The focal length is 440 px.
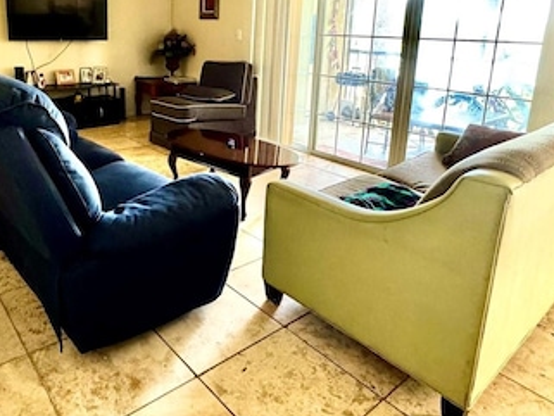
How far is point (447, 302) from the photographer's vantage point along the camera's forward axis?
1416 mm

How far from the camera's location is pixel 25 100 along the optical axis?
1150 millimetres

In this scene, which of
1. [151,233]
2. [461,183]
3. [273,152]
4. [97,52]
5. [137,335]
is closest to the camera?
[461,183]

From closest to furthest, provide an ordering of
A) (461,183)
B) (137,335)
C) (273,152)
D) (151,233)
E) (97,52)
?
1. (461,183)
2. (151,233)
3. (137,335)
4. (273,152)
5. (97,52)

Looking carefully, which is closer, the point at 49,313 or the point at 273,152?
the point at 49,313

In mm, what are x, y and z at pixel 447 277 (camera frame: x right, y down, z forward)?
(457, 170, 1384)

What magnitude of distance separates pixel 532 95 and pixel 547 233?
178 cm

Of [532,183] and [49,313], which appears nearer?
[532,183]

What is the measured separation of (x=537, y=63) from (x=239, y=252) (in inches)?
87.4

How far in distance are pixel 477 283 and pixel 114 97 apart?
4.51 meters

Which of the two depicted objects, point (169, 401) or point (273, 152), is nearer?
point (169, 401)

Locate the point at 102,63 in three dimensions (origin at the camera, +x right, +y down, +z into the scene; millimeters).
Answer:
(-2135, -1766, 4863)

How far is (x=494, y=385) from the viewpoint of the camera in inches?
71.5

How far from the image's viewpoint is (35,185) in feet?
4.06

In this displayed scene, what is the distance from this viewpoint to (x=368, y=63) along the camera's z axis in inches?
147

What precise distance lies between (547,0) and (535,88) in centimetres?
54

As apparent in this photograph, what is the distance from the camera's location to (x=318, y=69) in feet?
13.5

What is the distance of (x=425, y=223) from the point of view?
1372mm

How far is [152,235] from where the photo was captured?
151cm

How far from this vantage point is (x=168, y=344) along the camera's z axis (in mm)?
1774

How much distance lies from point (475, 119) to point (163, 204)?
2.60 metres

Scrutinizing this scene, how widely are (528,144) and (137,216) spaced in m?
1.22

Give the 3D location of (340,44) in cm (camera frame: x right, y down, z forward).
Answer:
(55, -149, 387)
